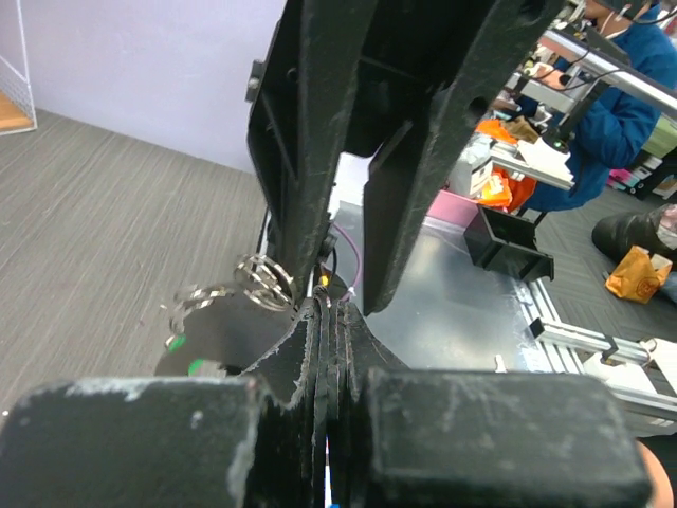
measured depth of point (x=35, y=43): 67.4 centimeters
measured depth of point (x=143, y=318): 50.6 centimeters
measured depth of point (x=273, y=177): 16.9 centimeters
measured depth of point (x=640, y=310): 262.7 centimeters
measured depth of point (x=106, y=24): 65.5 centimeters
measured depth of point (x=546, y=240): 284.1 centimeters
